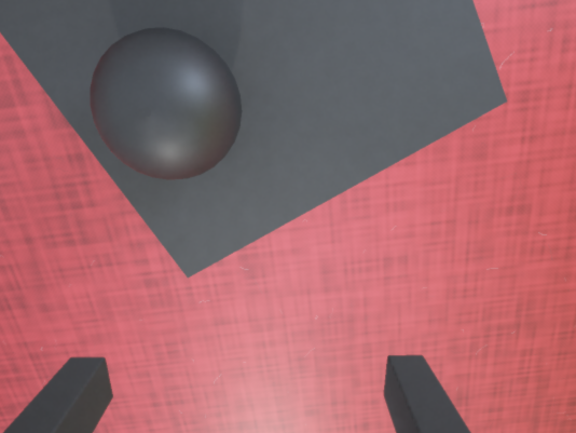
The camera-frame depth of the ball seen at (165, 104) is 154mm.
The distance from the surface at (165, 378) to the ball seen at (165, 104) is 233mm.
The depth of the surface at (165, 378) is 293mm.
